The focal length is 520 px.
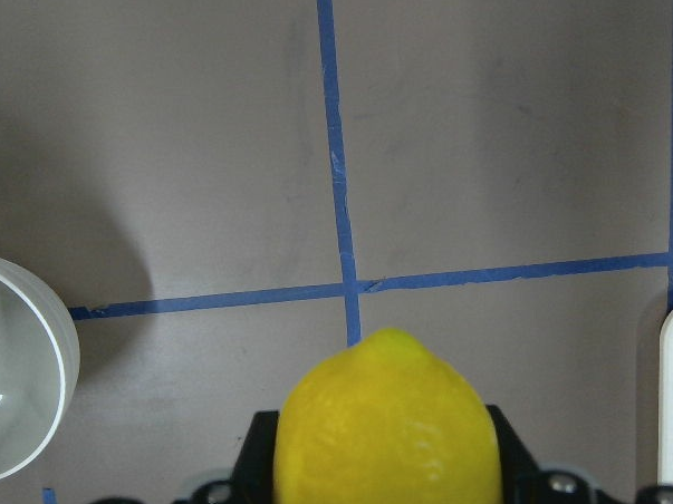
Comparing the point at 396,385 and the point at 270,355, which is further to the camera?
the point at 270,355

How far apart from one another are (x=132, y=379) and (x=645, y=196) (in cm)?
39.2

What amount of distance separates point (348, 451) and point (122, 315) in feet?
0.958

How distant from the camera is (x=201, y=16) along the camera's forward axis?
0.335 m

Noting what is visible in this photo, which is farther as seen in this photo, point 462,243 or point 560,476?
point 462,243

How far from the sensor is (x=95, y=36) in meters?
0.336

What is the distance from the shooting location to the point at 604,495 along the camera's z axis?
112 millimetres

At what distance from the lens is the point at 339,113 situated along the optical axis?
34.9 cm

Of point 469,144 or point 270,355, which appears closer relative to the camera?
point 469,144

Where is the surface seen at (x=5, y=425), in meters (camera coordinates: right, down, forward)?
(-0.249, 0.131, 0.389)

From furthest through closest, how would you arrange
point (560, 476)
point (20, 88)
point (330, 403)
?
point (20, 88) → point (330, 403) → point (560, 476)

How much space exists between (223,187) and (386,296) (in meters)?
0.138

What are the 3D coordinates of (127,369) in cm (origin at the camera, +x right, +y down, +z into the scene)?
(-15.3, 8.6, 38.1)

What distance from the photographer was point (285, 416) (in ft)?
0.471

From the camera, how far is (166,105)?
345 mm

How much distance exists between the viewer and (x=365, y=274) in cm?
37.1

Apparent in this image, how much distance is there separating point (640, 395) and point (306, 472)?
361mm

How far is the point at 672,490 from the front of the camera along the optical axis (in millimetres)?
102

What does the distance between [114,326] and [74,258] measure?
0.056 m

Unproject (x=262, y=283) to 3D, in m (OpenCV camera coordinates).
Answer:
(-0.053, 0.023, 0.371)

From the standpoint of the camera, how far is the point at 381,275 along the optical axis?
0.372m

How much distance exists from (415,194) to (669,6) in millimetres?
207

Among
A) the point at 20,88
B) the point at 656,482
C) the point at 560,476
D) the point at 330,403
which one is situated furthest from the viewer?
the point at 656,482
